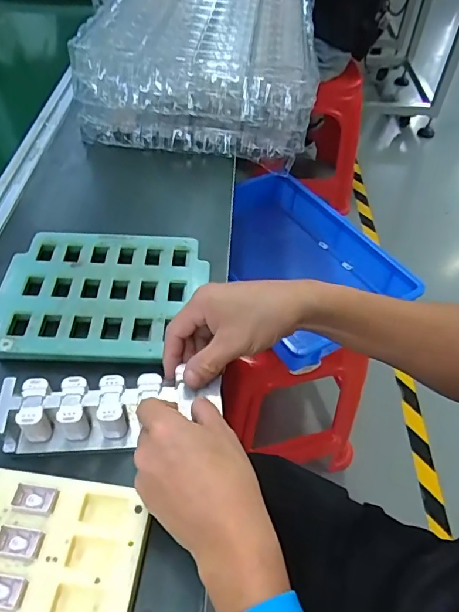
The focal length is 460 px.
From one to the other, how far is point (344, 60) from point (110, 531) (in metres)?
1.553

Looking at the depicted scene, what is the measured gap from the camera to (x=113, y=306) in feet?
1.616

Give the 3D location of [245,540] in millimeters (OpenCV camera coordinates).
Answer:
(10, 140, 269)

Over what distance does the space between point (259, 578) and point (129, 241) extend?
1.332 feet

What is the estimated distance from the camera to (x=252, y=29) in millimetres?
807

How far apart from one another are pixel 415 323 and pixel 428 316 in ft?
0.038

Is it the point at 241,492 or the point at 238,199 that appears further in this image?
the point at 238,199

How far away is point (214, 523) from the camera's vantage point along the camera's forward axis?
0.908 feet

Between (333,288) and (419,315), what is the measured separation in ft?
0.240

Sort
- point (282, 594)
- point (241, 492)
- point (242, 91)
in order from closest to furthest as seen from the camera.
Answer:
point (282, 594)
point (241, 492)
point (242, 91)

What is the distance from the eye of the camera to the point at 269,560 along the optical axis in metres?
0.265

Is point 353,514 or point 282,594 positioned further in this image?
point 353,514

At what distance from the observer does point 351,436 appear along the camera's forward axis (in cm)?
120.9

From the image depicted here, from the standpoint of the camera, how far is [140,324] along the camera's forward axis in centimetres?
49.1

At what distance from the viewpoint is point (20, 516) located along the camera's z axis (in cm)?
34.0

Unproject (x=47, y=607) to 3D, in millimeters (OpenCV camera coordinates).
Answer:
(-126, 208, 304)

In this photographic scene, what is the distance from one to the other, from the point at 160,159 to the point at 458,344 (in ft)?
1.772

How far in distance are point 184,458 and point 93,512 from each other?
0.111 metres

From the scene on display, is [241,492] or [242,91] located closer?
[241,492]

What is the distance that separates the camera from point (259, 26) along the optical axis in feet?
2.746

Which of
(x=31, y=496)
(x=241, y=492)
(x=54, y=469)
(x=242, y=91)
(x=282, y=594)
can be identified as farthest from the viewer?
(x=242, y=91)

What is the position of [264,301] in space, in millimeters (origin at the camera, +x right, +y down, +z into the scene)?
(30, -3, 390)

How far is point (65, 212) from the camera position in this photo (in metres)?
0.650
